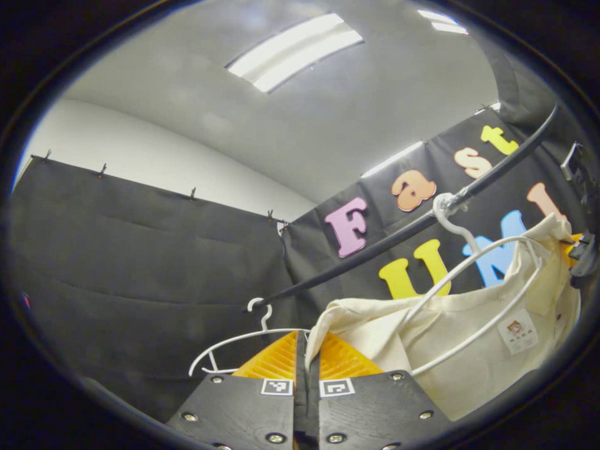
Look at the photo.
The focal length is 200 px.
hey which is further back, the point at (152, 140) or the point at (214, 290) The more distant is the point at (152, 140).
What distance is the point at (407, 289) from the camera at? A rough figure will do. About 754 millimeters from the camera.
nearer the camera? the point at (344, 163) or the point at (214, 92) That's the point at (214, 92).
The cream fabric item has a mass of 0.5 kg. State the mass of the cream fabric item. The cream fabric item has a mass of 0.5 kg.
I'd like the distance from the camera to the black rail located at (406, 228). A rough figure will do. It's roughly 249 millimeters from the lens.
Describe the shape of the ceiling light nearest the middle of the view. It is a roughly rectangular panel that looks slightly curved through the lens.
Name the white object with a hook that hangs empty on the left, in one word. Hanger
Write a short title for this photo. Gripper at a clothes rail
